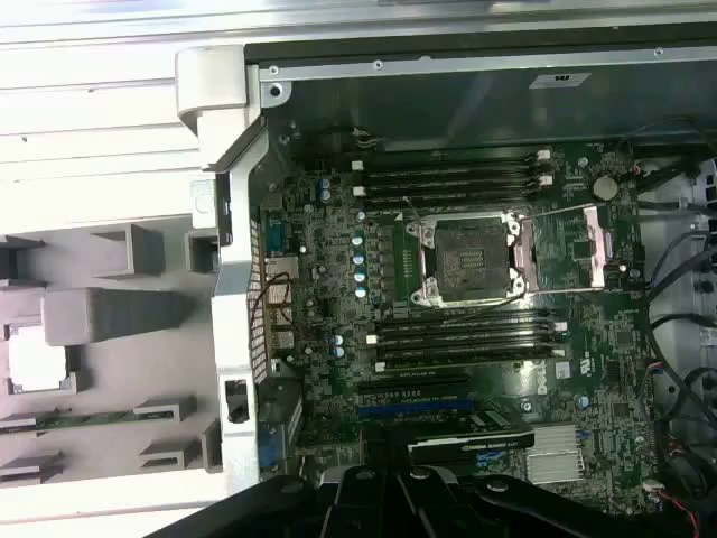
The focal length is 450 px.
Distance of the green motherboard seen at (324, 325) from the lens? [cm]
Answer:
35.7
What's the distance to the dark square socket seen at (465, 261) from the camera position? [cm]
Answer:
35.9
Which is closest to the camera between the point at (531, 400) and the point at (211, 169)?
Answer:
point at (211, 169)
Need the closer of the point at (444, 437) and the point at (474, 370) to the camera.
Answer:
point at (444, 437)
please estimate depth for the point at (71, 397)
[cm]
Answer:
36.1
